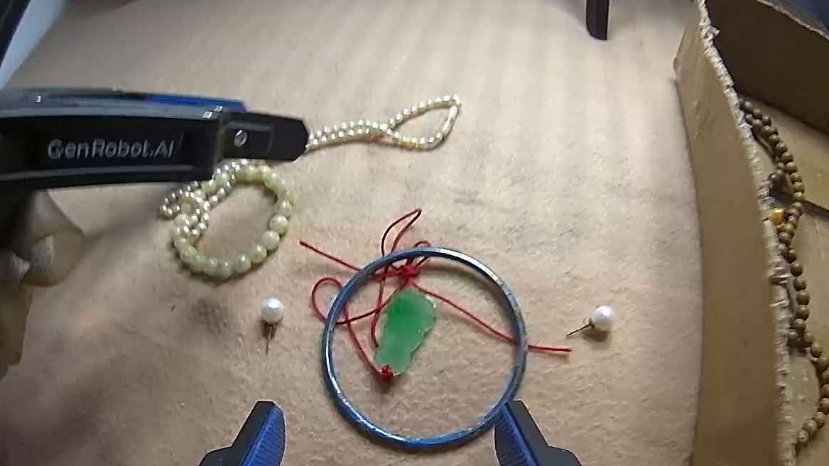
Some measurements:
Measured end to end, the green pendant is approximately 2.8 cm.
In reality, the green pendant is 1.5 cm wide.
From where the picture was taken, the green pendant is about 15.1 cm away.
From the viewpoint of this photo, the cardboard box is 8.4 cm away.
